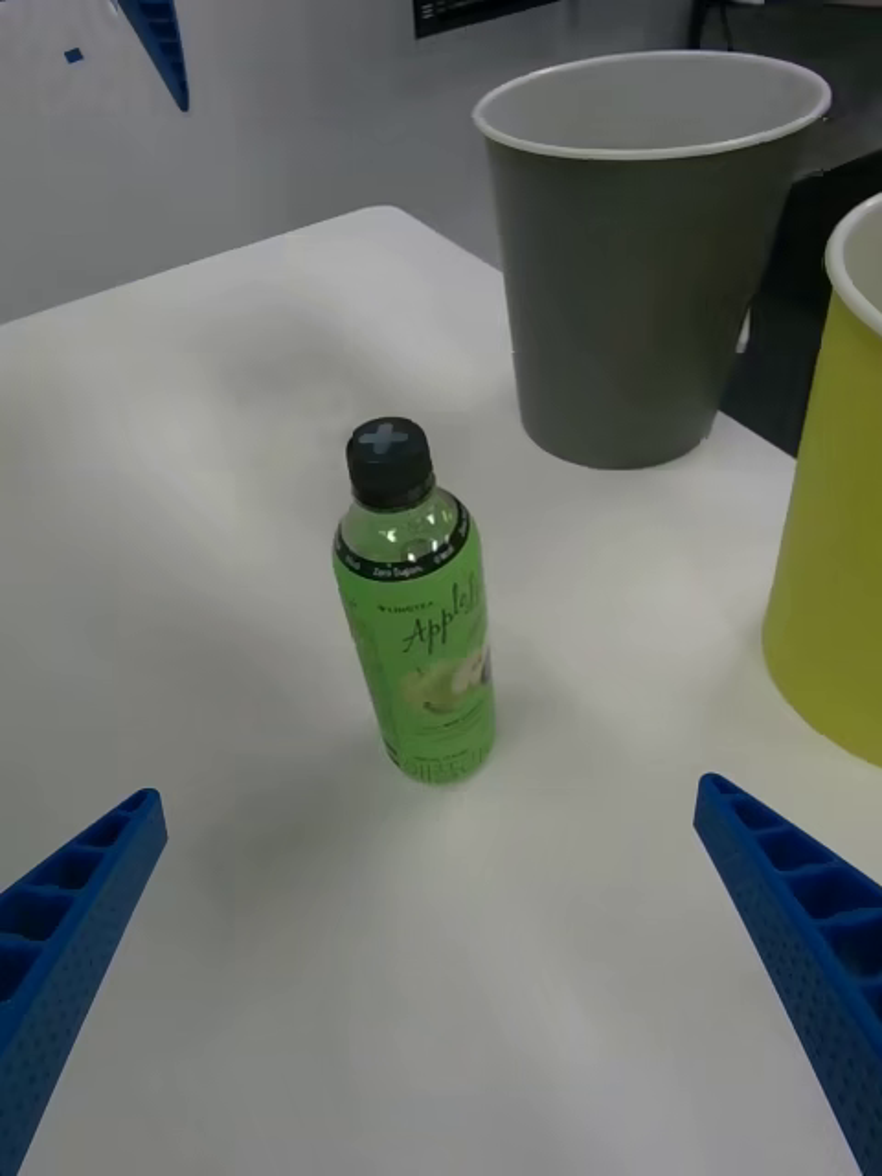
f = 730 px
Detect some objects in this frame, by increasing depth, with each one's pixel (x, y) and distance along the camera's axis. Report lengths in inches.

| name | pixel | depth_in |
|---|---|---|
| green juice bottle | [408, 566] | 10.9 |
| yellow cup | [822, 631] | 14.1 |
| gray cup | [640, 197] | 15.5 |

